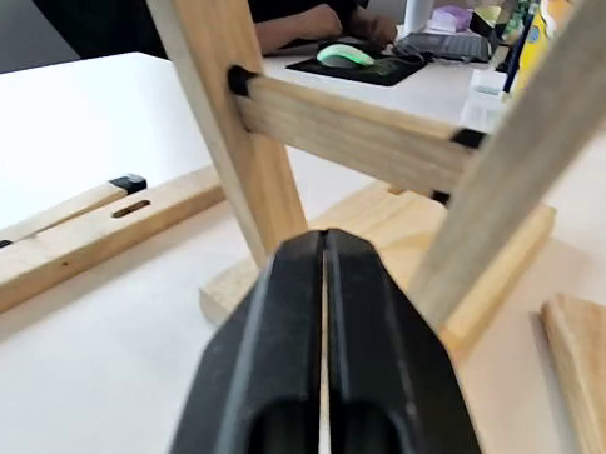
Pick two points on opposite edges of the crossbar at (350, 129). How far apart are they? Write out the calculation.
Real span ≈ 2.1 cm
Edge pixels: (341, 164), (358, 101)
Span in the image = √((358 - 341)² + (164 - 101)²) = 65 px
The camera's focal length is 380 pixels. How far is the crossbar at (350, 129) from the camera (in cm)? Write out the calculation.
Depth = focal length × real span / span in the image = 380 × 2.1 / 65 = 12.3 cm
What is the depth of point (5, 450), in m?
0.164
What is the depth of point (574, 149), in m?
0.083
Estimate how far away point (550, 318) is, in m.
0.216
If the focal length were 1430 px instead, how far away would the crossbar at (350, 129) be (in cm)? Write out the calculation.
Depth = focal length × real span / span in the image = 1430 × 2.1 / 65 = 46.2 cm
